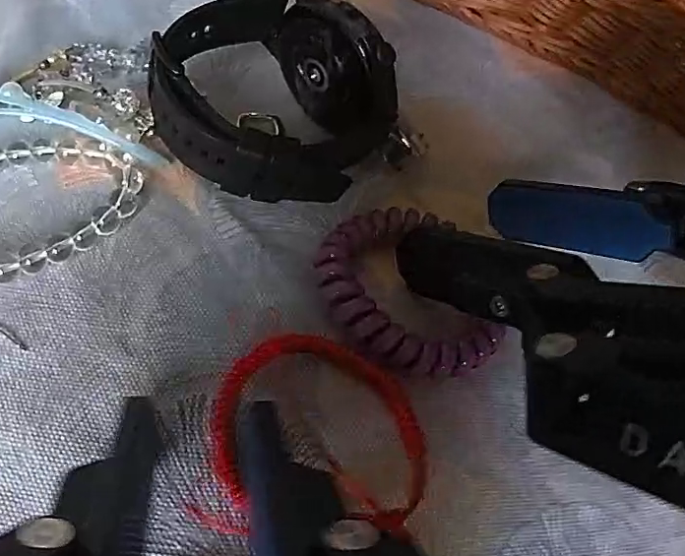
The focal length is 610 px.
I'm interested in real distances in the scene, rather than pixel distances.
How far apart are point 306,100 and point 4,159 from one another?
0.317ft

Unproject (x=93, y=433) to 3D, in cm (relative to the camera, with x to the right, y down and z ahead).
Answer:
(-5.3, 3.4, 12.0)

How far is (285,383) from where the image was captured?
14.1cm

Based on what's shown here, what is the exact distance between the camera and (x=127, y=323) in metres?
0.14

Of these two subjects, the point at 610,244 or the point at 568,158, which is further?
the point at 568,158

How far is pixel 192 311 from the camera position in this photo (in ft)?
0.47

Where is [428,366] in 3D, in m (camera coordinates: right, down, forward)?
(0.022, 0.022, 0.150)

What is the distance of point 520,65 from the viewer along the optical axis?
26.2 cm

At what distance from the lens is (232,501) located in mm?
121

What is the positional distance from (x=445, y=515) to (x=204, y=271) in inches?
3.35

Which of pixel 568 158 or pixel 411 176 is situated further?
pixel 568 158

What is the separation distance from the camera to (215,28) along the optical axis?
0.552 ft

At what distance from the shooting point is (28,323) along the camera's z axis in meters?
0.13

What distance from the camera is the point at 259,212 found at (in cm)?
16.9

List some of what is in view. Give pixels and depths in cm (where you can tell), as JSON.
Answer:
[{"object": "black watch", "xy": [268, 156], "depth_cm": 15.3}, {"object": "blue hair clip", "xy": [22, 107], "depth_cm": 16.1}, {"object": "clear bead bracelet", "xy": [20, 264]}, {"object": "red cord bracelet", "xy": [317, 348]}]

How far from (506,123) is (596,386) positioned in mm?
164

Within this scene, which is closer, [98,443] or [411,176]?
[98,443]

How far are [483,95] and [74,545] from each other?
0.725 feet
